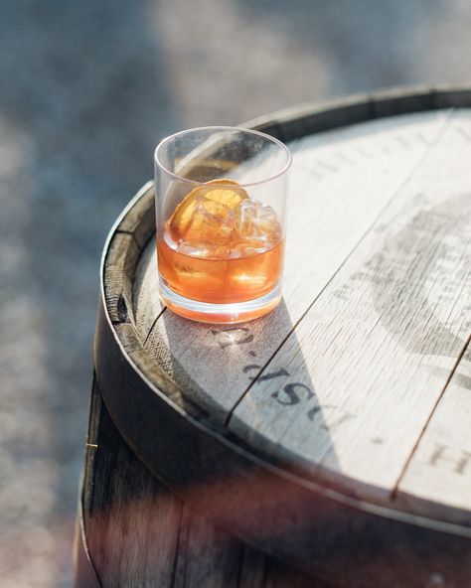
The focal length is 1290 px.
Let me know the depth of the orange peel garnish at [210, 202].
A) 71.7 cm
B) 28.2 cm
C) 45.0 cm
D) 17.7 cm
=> A) 71.7 cm
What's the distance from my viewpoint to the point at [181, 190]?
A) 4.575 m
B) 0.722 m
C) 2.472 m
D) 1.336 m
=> B) 0.722 m
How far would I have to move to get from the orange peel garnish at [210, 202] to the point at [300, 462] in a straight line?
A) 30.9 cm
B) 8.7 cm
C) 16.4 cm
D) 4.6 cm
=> C) 16.4 cm
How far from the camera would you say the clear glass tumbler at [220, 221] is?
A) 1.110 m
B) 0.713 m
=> B) 0.713 m
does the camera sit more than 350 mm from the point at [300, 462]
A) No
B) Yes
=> B) Yes
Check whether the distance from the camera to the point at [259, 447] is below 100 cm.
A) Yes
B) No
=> A) Yes
